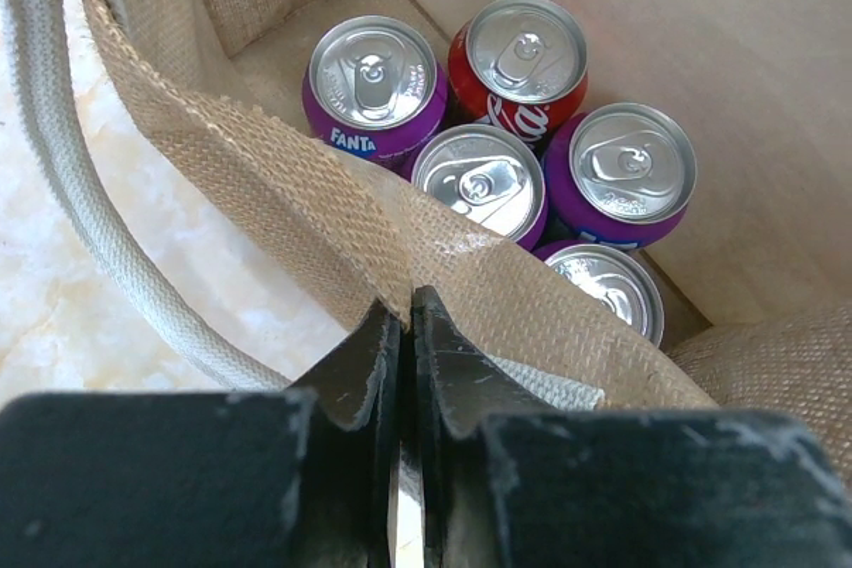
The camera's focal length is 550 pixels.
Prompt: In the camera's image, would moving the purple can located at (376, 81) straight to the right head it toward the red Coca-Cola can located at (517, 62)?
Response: Yes

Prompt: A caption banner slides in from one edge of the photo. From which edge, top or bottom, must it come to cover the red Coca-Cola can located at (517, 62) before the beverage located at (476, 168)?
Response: Top

